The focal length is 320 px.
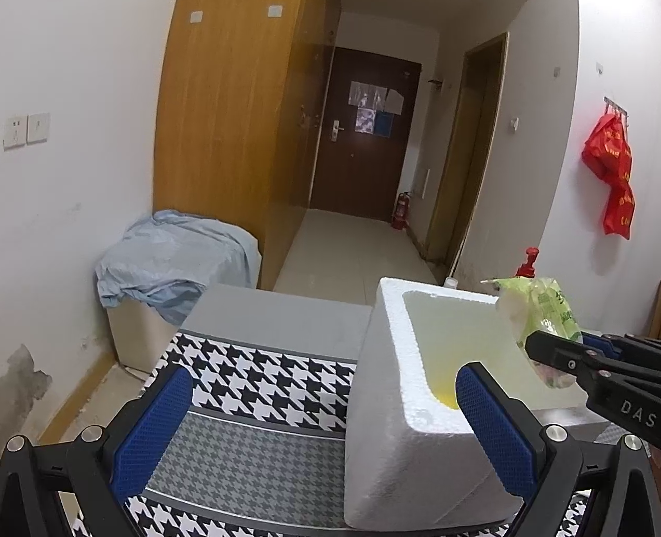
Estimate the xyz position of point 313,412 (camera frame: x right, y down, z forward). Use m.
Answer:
(-0.019, 0.161, 0.331)

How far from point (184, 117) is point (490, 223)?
178.0cm

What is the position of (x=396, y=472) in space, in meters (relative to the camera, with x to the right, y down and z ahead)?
(0.039, 0.117, 0.154)

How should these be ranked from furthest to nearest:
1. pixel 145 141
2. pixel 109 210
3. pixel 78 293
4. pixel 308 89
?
pixel 308 89
pixel 145 141
pixel 109 210
pixel 78 293

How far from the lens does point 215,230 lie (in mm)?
1299

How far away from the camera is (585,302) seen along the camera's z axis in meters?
1.384

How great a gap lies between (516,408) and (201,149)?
1457mm

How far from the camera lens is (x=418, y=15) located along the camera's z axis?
263.9cm

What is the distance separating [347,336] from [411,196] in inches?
137.79

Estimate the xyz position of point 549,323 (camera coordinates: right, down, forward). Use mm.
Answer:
(140, 35, 168)

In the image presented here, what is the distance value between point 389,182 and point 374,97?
105.8cm

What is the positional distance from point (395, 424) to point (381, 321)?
0.104 meters

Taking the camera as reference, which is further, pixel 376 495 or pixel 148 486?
pixel 148 486

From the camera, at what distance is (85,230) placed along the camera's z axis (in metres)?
0.892

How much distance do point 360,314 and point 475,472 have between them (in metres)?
0.384

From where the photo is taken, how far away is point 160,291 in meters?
0.972

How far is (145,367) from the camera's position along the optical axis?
3.751 feet

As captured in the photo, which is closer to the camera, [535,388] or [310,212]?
[535,388]

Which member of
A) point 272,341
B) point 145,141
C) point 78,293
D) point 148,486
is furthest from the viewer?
point 145,141

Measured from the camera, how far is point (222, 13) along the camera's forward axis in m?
0.992

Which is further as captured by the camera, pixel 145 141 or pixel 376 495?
pixel 145 141

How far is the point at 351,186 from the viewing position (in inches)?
149.70

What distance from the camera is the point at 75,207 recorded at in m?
0.810
